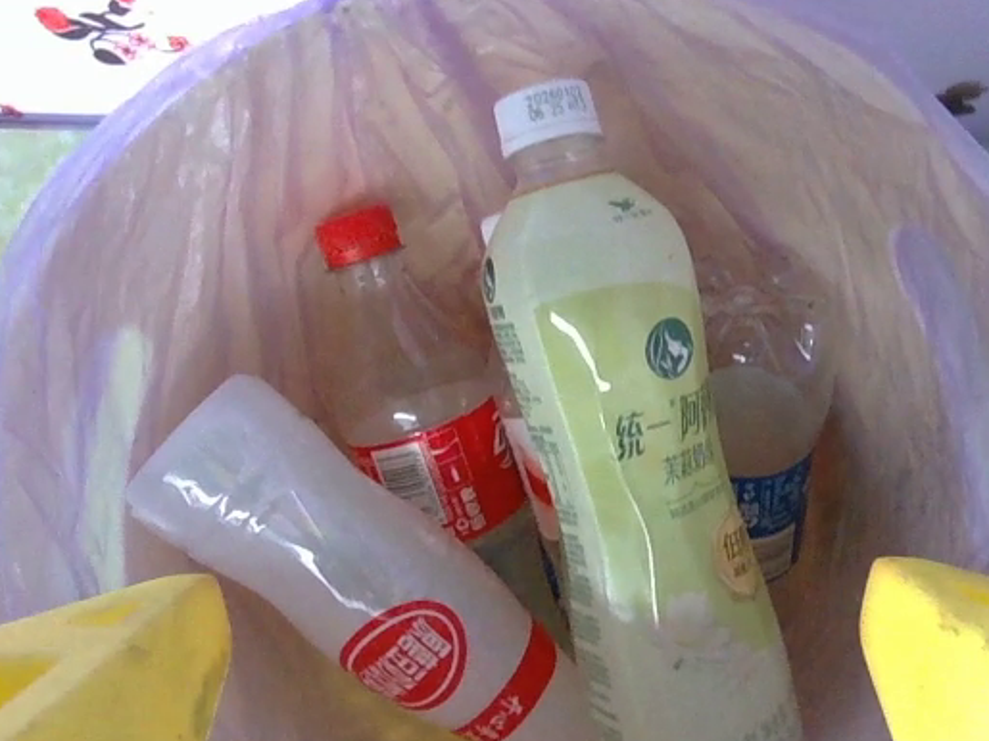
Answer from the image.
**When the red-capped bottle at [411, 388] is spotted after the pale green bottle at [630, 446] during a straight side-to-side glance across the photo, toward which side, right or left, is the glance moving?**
Left.

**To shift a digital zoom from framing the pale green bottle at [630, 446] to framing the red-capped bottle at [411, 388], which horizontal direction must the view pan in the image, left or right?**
Left.

